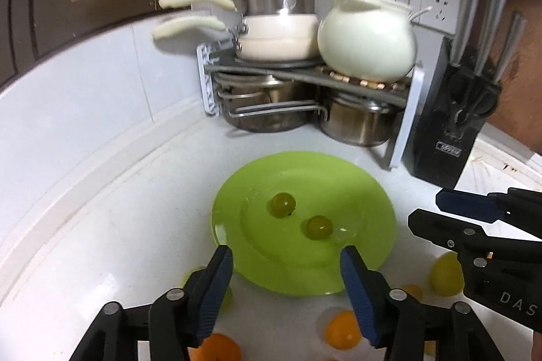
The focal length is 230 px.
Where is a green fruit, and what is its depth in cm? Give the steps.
Location: (283, 202)
Opposite edges: (270, 205), (295, 205)
Span in pixels = 295 - 270 = 25 px
Real span: about 3.0 cm
Distance = focal length * real span / span in pixels = 230 * 3.0 / 25 = 27.6 cm
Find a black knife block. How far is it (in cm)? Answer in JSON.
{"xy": [441, 151], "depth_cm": 29.6}
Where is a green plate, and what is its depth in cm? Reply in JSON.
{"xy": [273, 254], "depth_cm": 24.0}
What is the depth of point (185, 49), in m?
0.368
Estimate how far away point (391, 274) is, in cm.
22.4
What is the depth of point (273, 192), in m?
0.307
